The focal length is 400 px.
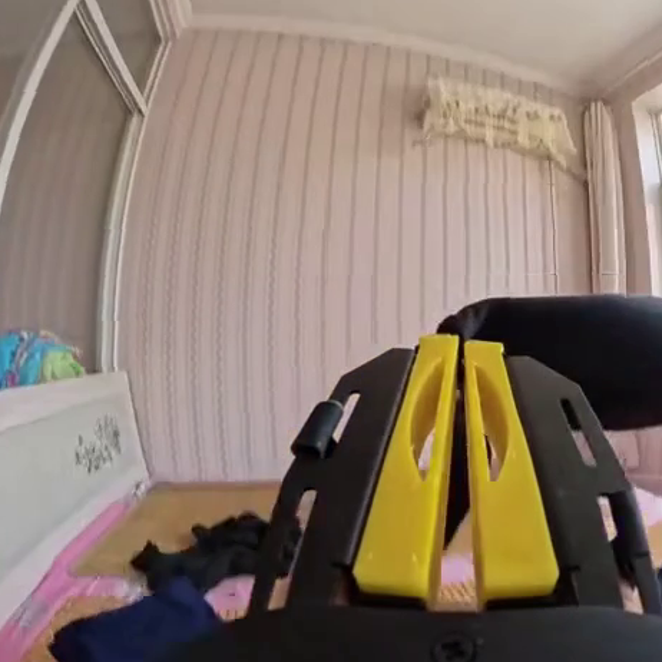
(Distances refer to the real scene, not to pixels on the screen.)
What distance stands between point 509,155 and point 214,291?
206.4cm

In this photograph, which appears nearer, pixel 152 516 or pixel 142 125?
pixel 152 516

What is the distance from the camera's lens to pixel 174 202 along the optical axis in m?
2.21

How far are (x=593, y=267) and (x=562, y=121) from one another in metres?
1.11

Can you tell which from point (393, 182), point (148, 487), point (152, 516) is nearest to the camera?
point (152, 516)

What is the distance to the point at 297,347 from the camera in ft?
7.45

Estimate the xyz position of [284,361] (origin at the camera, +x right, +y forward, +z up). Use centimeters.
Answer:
(-26.0, 226.6, -16.6)

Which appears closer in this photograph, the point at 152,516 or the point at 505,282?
the point at 152,516

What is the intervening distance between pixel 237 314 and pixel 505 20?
8.316ft

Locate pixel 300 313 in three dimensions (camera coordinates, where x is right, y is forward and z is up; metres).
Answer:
(-0.172, 2.273, 0.098)

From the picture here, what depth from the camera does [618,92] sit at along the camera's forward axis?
2.27 metres

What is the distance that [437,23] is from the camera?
2.21 m

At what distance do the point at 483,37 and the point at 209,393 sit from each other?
113.79 inches

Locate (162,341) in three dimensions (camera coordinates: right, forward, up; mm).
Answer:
(-939, 2215, -56)

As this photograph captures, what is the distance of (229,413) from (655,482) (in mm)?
2515

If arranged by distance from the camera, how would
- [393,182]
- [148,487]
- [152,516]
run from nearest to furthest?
[152,516] → [148,487] → [393,182]

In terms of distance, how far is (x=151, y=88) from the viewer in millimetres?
2136

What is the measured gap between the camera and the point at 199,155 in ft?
7.30

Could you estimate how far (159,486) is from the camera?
1.98 metres

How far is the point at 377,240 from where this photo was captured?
231.5 centimetres

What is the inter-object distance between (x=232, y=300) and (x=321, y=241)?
58.5cm

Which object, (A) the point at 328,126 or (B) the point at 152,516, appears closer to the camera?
(B) the point at 152,516

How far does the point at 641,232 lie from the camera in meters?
2.07
